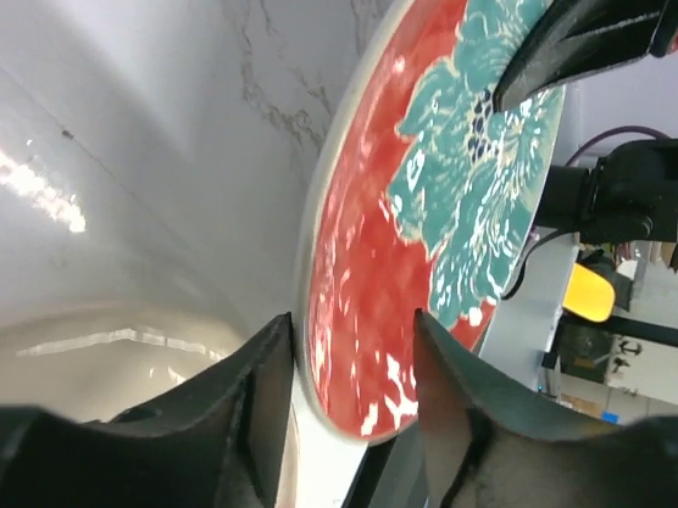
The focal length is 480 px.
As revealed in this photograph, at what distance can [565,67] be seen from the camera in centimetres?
22.7

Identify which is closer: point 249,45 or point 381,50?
point 381,50

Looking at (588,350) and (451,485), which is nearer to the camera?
(451,485)

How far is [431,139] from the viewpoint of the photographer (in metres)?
0.194

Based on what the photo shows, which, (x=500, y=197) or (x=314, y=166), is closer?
(x=314, y=166)

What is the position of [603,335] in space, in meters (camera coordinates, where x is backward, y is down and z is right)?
(-4.715, 0.831, 2.686)

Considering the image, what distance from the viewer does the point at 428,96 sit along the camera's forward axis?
0.583 feet

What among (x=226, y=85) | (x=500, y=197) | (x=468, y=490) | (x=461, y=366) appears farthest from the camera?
(x=500, y=197)

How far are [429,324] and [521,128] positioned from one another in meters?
0.175

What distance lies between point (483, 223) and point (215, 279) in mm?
160

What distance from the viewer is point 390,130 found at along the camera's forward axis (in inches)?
6.53

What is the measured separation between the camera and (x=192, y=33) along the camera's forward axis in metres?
0.149

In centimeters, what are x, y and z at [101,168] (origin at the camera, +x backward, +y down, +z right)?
(-13.3, -2.3, -6.5)

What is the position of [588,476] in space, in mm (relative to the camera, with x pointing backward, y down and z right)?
(-40, 19, 22)

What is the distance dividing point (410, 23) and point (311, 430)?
0.197 metres

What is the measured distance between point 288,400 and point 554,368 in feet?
2.696

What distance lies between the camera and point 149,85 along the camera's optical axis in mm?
140

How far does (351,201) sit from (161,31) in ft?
0.246

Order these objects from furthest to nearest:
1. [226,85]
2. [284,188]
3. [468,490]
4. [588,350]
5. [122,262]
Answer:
[588,350], [284,188], [226,85], [122,262], [468,490]

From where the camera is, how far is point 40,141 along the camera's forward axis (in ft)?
0.392

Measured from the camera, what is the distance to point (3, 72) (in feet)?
0.363

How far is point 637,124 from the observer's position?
70.6cm

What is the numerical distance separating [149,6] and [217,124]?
0.039 m
